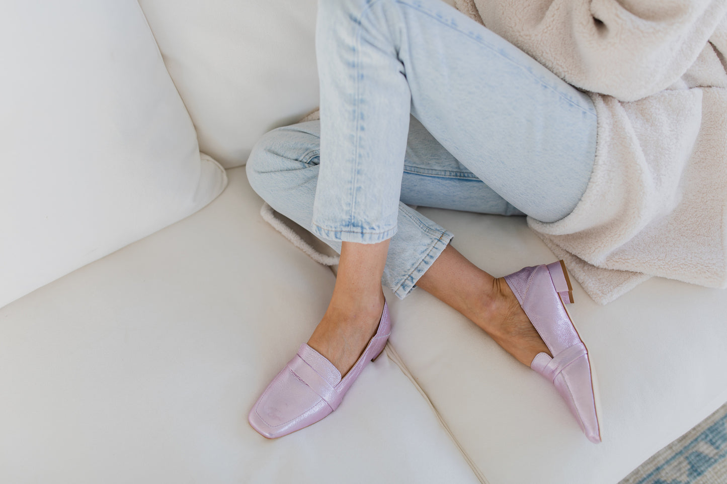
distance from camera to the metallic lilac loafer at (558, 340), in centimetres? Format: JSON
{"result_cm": 76.1}

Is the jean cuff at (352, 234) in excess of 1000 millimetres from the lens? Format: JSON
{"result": false}

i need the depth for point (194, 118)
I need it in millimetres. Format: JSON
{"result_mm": 981}

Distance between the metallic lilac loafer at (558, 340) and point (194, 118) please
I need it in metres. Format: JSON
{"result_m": 0.702}

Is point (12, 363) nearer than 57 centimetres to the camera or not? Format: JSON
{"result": false}

